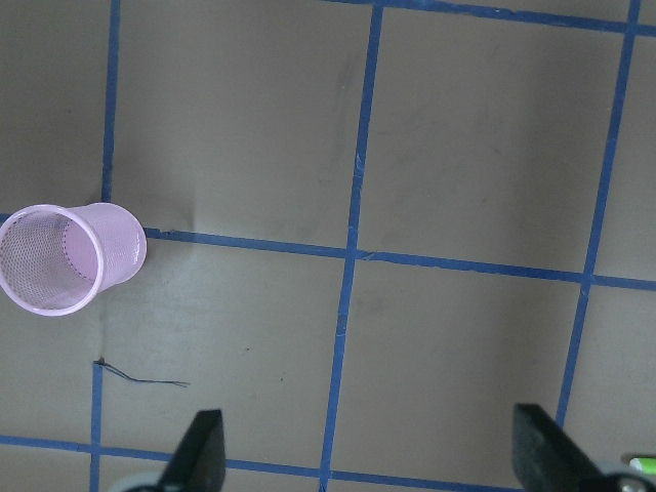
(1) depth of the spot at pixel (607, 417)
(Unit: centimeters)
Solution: 49.6
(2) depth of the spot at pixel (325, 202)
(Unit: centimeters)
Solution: 46.7
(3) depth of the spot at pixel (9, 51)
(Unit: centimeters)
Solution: 45.0
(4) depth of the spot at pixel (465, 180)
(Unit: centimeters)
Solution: 46.3
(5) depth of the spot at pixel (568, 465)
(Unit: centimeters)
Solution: 11.1
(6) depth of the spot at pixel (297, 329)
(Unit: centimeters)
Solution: 48.6
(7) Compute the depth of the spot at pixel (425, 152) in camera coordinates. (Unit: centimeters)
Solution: 45.9
